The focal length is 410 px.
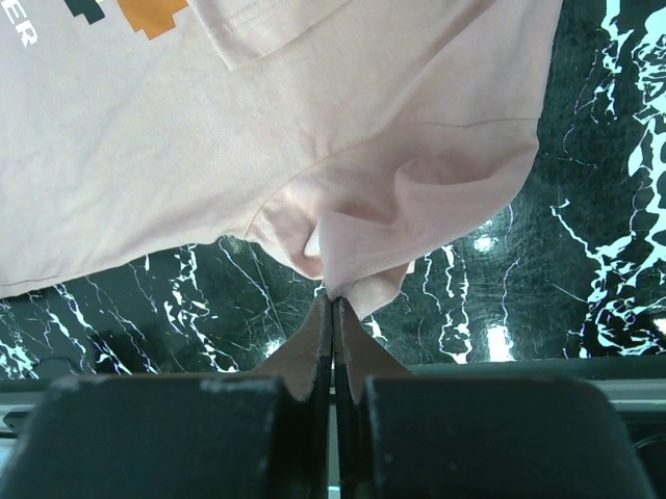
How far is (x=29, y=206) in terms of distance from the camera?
336 millimetres

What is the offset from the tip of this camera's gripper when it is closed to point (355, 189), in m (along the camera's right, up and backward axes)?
(0.013, 0.060, -0.111)

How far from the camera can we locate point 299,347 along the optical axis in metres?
0.097

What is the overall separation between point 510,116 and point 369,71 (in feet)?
0.265

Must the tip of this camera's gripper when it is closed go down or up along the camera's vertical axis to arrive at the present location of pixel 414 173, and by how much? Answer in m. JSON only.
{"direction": "up", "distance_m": 0.066}

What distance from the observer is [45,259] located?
1.187ft

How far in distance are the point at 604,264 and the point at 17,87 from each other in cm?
41.0

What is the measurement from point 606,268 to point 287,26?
0.239 m

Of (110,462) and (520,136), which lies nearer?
(110,462)

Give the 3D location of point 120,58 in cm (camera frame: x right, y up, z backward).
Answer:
(-13.7, 12.3, -25.5)

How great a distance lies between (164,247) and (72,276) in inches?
4.47

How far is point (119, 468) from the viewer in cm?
3.0

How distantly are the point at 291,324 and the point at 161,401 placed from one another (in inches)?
12.05

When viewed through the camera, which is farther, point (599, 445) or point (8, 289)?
point (8, 289)

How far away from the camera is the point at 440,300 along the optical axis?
29.1cm

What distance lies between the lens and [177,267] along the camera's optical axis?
33.2cm

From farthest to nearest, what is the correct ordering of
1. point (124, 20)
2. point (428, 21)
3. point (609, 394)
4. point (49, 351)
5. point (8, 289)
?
point (49, 351) > point (8, 289) > point (609, 394) > point (124, 20) > point (428, 21)

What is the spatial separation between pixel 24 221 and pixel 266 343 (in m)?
0.233

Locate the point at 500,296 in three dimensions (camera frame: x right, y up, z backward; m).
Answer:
(0.112, -0.029, -0.279)

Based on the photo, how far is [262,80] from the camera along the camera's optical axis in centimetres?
24.2

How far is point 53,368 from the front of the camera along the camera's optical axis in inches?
17.60

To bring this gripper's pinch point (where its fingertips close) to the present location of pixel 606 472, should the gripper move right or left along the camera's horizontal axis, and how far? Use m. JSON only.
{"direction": "right", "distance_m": 0.021}

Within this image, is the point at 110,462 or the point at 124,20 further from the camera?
the point at 124,20

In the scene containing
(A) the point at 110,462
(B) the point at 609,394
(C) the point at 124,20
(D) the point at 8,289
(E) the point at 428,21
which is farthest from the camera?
(D) the point at 8,289

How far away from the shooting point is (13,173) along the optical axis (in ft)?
1.057

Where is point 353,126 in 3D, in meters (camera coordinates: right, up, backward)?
(0.010, 0.076, -0.244)

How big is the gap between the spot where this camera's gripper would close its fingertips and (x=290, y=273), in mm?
163
